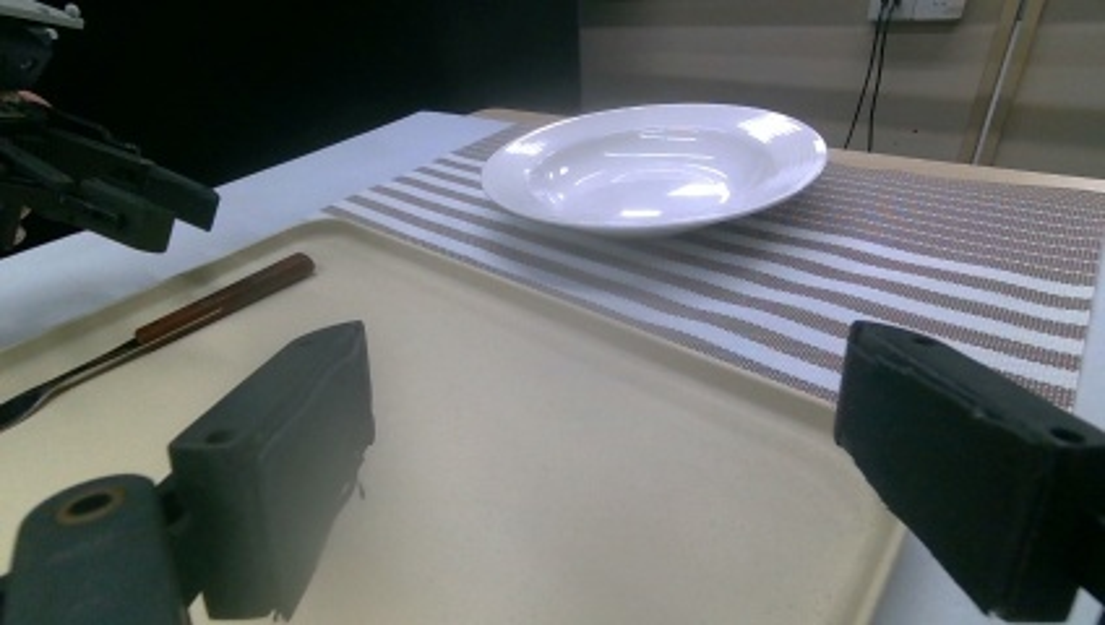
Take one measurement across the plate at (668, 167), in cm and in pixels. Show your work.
Actual size ≈ 20.1 cm
Opposite edges: (483, 186), (826, 155)
Size in pixels = sqrt((826 - 483)^2 + (186 - 155)^2) = 344 px
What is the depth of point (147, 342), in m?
0.292
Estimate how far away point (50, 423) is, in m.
0.256
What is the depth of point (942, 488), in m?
0.074
